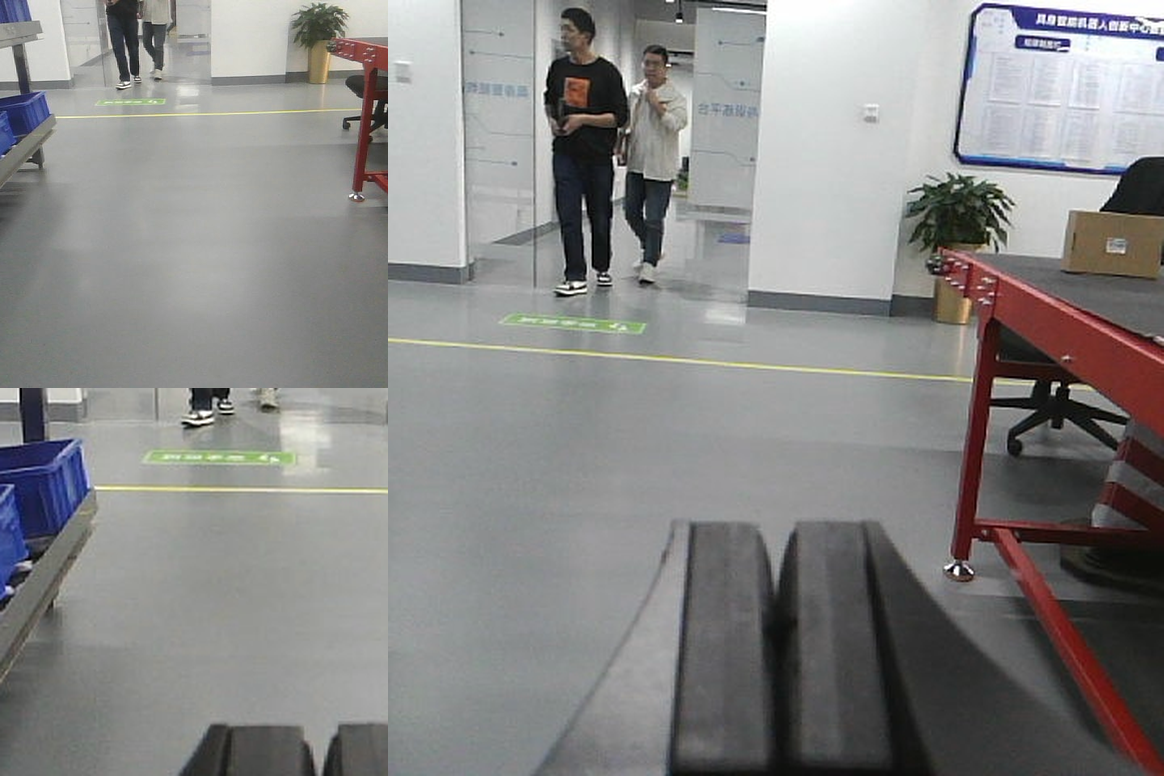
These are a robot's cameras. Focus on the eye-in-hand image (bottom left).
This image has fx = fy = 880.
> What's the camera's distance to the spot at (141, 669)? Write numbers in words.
Two hundred fifteen centimetres
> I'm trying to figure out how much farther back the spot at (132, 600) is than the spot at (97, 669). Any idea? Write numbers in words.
Thirty-nine centimetres
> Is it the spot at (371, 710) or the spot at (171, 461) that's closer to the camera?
The spot at (371, 710)
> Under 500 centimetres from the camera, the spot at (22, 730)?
Yes
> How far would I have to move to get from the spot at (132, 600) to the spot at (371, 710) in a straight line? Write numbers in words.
Eighty-eight centimetres
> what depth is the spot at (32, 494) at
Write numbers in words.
Two hundred two centimetres
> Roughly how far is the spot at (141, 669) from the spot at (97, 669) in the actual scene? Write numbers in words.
Eleven centimetres
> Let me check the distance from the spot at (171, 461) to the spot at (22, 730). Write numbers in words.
Two hundred forty centimetres
